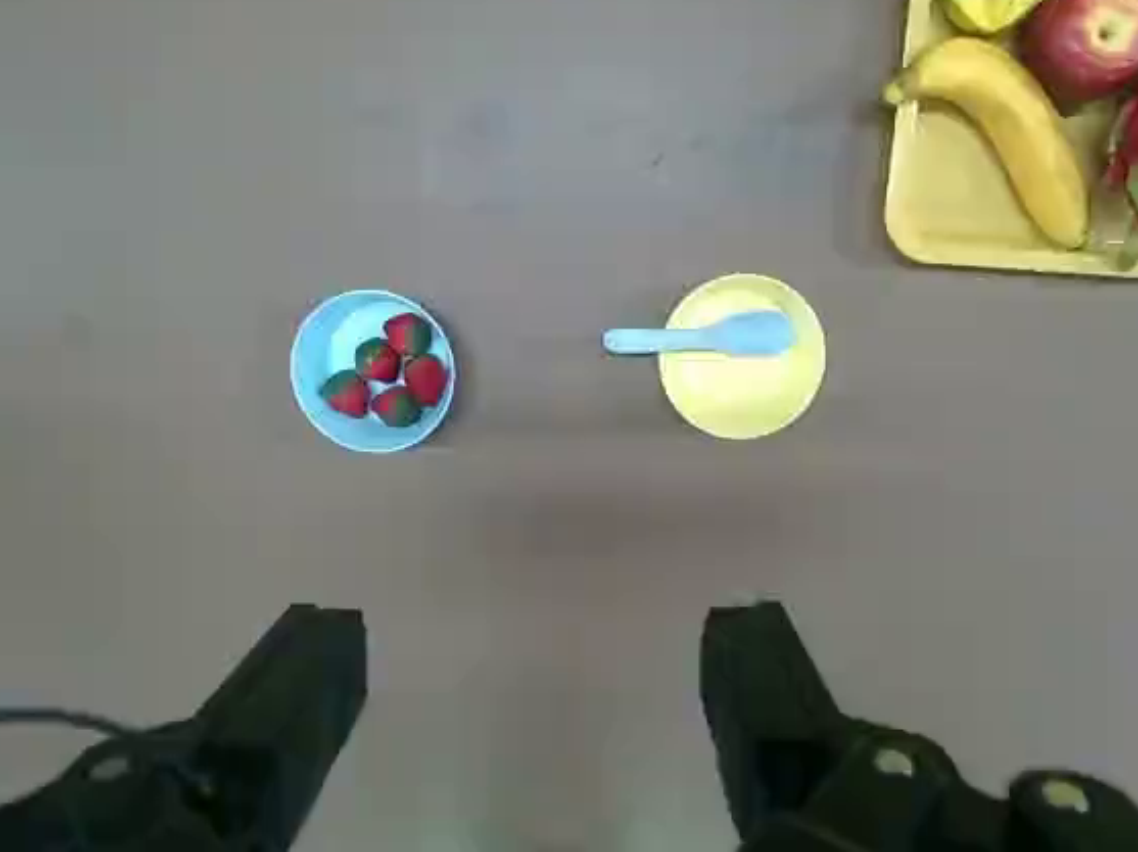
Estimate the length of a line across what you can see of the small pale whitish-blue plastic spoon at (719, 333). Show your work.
Actual size ≈ 14.5 cm
Opposite edges: (605, 333), (793, 333)
Size in pixels = 793 - 605 = 188 px
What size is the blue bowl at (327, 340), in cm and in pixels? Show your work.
Actual size ≈ 12.0 cm
Opposite edges: (291, 371), (456, 371)
Size in pixels = 456 - 291 = 165 px
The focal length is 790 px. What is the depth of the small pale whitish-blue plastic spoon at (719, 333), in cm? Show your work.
Distance = focal length · actual size / size in pixels = 790 · 14.5 / 188 = 60.9 cm
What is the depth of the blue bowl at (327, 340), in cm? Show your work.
Distance = focal length · actual size / size in pixels = 790 · 12.0 / 165 = 57.5 cm
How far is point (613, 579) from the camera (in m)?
0.641
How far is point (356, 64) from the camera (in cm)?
57.8
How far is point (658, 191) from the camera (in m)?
0.591
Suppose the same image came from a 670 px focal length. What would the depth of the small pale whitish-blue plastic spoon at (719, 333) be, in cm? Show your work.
Distance = focal length · actual size / size in pixels = 670 · 14.5 / 188 = 51.7 cm
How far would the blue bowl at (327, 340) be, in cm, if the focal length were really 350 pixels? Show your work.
Distance = focal length · actual size / size in pixels = 350 · 12.0 / 165 = 25.5 cm
